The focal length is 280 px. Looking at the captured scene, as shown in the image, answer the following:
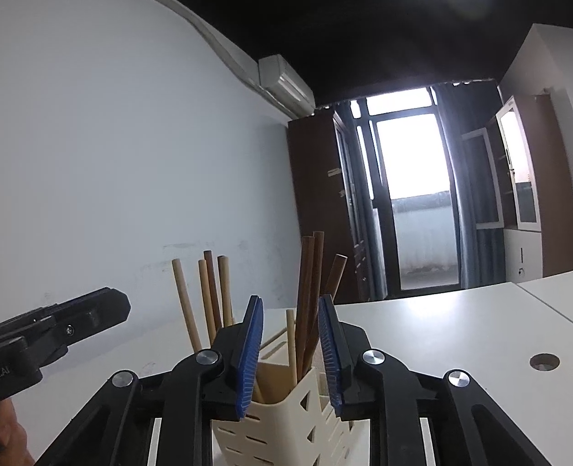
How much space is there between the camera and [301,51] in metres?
2.190

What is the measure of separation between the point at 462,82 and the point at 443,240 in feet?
6.002

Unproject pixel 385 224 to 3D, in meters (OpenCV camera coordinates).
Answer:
(1.088, -0.096, 2.945)

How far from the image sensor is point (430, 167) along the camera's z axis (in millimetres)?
2722

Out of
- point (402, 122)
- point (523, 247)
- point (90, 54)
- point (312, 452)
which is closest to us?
point (312, 452)

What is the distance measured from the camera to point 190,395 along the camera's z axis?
66mm

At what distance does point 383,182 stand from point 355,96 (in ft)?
3.328

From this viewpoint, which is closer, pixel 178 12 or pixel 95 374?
pixel 95 374

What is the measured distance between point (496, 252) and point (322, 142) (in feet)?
6.562

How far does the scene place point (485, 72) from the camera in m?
2.067

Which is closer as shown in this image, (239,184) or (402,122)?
(239,184)

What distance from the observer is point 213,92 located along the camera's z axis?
135.7 centimetres

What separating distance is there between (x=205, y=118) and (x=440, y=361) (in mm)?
1369

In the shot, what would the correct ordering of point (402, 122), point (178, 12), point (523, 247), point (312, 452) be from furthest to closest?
point (402, 122) > point (523, 247) > point (178, 12) > point (312, 452)

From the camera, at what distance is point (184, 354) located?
23.09 inches

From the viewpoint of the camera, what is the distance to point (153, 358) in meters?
0.568

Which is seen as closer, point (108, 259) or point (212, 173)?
point (108, 259)

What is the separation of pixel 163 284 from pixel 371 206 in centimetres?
246.4

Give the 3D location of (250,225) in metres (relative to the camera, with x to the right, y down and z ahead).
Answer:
(-0.204, -0.042, 1.565)

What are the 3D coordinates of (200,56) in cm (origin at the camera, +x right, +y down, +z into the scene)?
(-47.9, -96.6, 126.2)

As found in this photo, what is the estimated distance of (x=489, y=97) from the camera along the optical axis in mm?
2144

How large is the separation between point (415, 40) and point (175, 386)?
2892mm

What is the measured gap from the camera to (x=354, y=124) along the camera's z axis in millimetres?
2965
